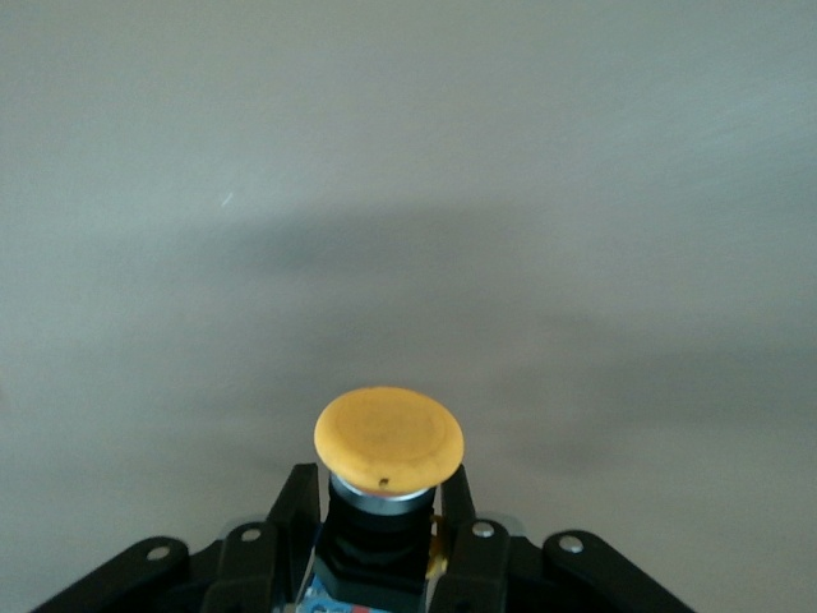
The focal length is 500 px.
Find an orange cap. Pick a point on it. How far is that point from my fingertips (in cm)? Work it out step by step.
Where the fingertips would meet: pixel (379, 488), depth ≈ 16.4 cm
Orange cap: pixel (389, 441), depth ≈ 13.0 cm
Forward = object depth - fingertip depth = 13.0 - 16.4 = -3.4 cm
Right of the fingertips ≈ 0.5 cm
Down from the fingertips ≈ -2.5 cm
Distance = √(forward² + right² + down²) = √((-3.4)² + 0.5² + (-2.5)²) = 4.2 cm
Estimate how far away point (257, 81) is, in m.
0.23
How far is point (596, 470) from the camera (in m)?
0.24
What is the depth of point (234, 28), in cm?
23.1
